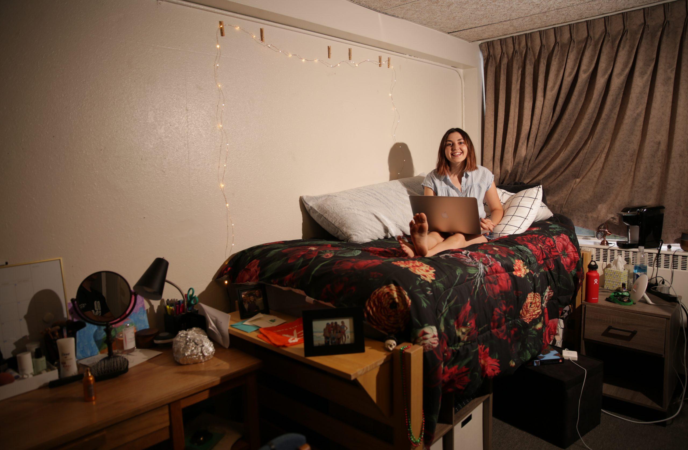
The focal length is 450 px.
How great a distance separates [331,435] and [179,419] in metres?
0.55

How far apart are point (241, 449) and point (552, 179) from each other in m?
2.99

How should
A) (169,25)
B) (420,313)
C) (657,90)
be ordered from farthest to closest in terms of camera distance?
(657,90), (169,25), (420,313)

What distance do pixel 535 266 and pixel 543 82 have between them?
1.99 metres

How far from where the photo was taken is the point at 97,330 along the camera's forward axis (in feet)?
5.99

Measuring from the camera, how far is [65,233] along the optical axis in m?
1.82

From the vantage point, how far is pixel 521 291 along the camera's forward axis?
2.03m

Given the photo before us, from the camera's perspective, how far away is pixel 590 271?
2.59 metres

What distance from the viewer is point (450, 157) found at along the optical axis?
294 centimetres

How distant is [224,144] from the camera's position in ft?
7.59

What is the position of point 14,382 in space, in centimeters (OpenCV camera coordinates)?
(-110, 53, 151)

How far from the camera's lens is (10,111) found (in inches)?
66.1

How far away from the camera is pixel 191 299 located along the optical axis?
2.12 metres

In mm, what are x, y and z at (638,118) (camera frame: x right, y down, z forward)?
(2026, -733, 3113)

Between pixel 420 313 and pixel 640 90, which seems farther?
pixel 640 90

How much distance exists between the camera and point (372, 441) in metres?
1.59

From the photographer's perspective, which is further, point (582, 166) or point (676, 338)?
point (582, 166)

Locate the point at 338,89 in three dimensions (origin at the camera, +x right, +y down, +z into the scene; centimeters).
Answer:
(-4, -86, 289)

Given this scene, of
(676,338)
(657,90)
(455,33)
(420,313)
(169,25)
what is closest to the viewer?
(420,313)

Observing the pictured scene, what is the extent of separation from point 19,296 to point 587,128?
3.55 m

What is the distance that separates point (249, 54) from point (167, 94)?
1.76ft

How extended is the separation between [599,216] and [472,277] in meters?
2.05

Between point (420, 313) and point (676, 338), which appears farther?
point (676, 338)
